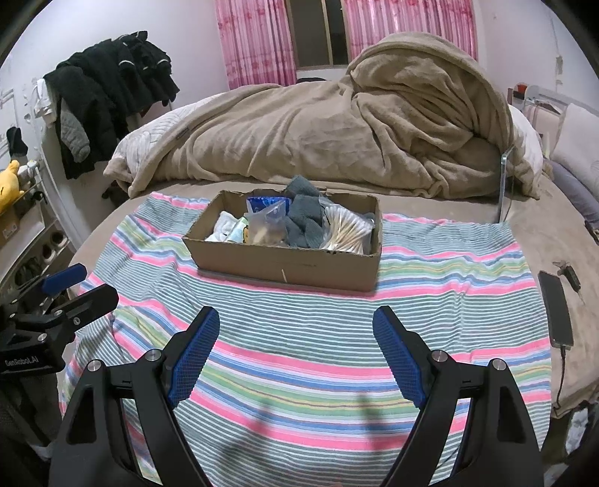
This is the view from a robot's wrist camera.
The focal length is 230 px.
Camera distance of pixel (256, 59)? Roughly is fine. Say it as you would aloud. Two hundred twelve centimetres.
Farther one, pixel (227, 111) or pixel (477, 252)? Pixel (227, 111).
Which is farther from the spot the photo was taken from, pixel (217, 89) or pixel (265, 143)? Pixel (217, 89).
From the camera's point of view, which is nearer: pixel (151, 168) or pixel (427, 187)? Pixel (427, 187).
